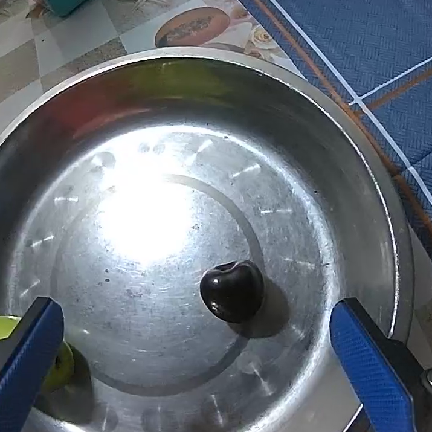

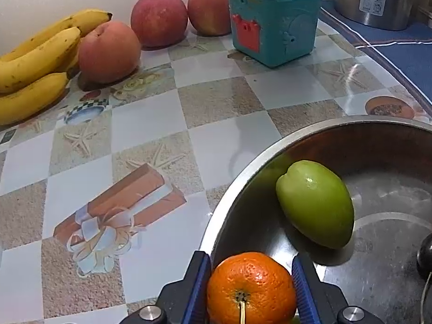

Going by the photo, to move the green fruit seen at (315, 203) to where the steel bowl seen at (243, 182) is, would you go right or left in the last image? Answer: Left
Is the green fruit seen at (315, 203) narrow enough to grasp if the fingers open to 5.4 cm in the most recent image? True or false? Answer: True
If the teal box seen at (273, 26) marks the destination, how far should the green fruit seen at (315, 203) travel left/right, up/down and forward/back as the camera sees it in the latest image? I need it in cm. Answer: Left 1 cm, up 16 cm, forward 9 cm
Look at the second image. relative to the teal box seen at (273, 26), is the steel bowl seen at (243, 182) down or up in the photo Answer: Down
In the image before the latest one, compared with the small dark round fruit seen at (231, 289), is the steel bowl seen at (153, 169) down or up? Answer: Up
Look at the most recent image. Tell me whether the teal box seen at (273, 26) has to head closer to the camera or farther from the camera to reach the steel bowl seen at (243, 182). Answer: Closer
